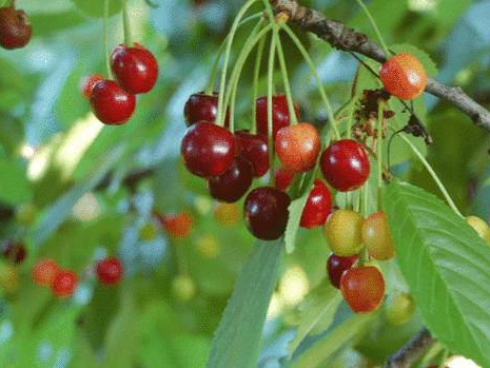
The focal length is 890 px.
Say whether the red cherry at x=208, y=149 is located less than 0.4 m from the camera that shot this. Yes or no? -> Yes.
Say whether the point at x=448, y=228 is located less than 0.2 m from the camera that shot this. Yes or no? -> No.
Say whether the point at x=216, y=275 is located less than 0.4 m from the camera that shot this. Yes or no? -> No.
